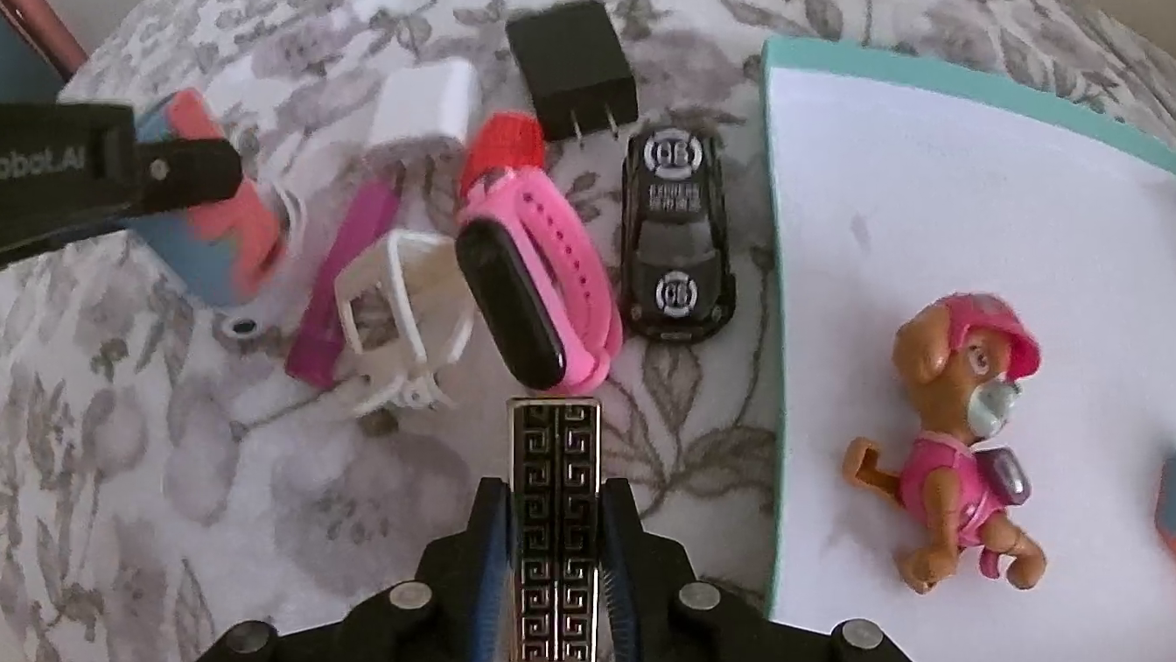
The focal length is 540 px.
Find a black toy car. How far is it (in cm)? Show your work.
Position in the image: (675, 235)
Opposite edges: (620, 235), (726, 235)
Span in pixels = 726 - 620 = 106 px
Actual span: about 3.0 cm
Depth = focal length * actual span / span in pixels = 540 * 3.0 / 106 = 15.3 cm
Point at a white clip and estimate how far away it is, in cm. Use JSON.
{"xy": [398, 314], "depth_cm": 12.5}
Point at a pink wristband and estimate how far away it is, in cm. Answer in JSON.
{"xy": [538, 279], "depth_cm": 12.4}
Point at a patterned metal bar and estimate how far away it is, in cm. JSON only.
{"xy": [553, 551], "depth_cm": 11.3}
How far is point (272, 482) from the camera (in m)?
0.16
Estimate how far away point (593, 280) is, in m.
0.16
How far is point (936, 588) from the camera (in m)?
0.11
